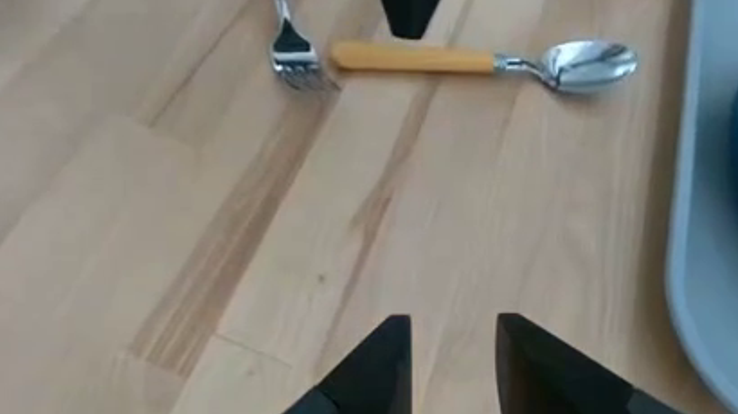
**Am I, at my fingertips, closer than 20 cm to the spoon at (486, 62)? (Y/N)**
N.

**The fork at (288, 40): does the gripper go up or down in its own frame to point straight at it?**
Up.

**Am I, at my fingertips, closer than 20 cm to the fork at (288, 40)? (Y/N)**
N.

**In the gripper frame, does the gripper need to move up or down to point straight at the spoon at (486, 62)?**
Up.

